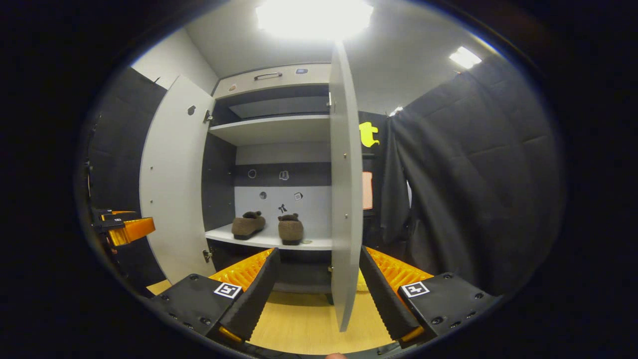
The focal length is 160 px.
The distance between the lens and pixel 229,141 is 639 mm.
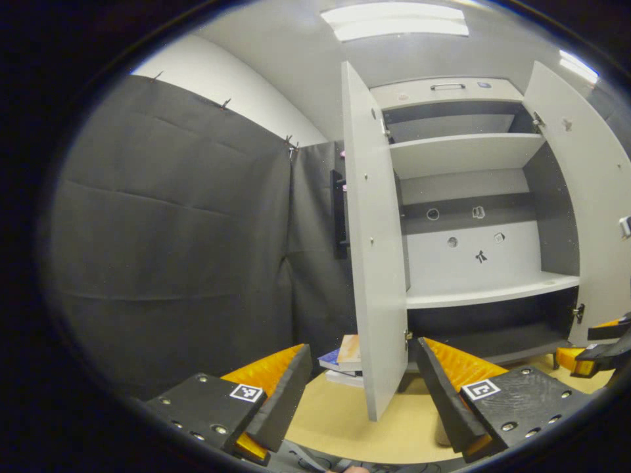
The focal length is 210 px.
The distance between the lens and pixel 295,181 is 1259 mm.
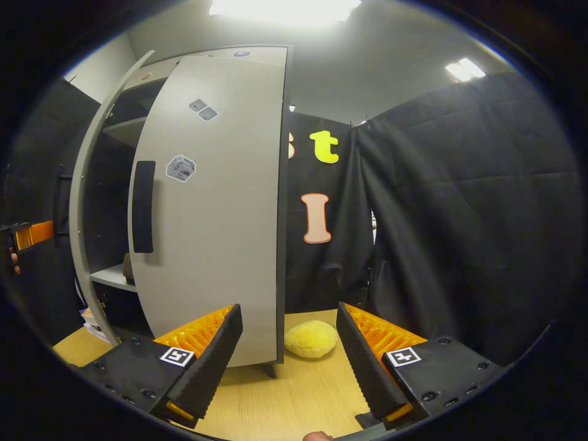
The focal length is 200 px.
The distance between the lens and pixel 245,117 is 283 mm.
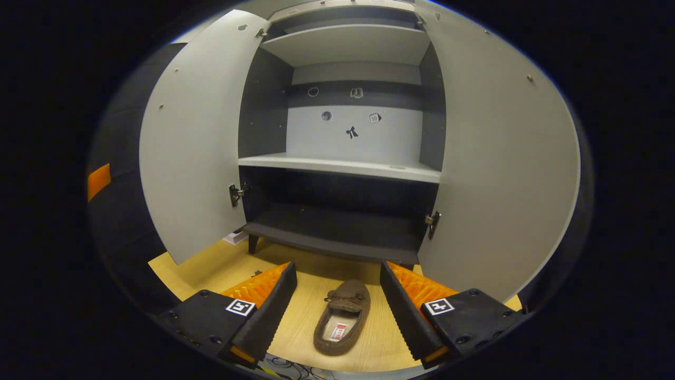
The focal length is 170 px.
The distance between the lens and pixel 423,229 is 327 mm.
